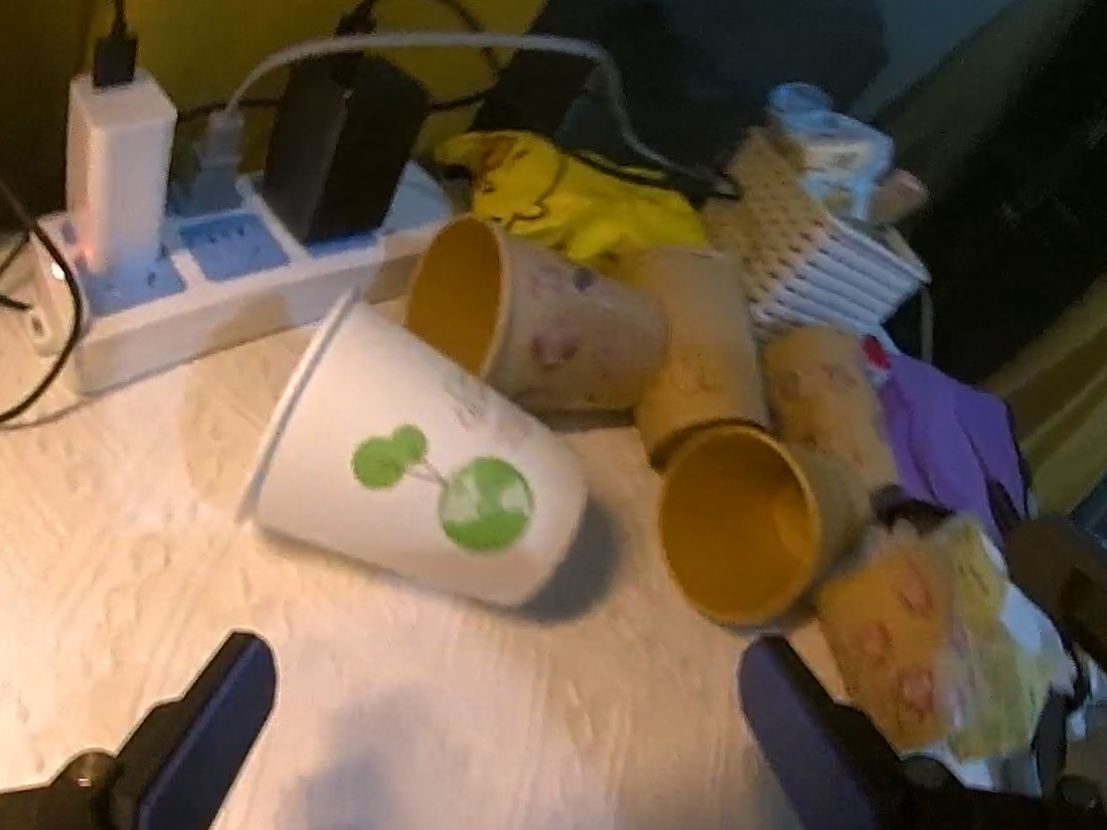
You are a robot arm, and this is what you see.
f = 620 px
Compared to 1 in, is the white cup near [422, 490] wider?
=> yes
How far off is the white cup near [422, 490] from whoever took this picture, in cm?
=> Depth: 14.7 cm.
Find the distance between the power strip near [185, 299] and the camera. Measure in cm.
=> Close to 17.8 cm.
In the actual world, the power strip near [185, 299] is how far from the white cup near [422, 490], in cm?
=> It comes to 11.0 cm.
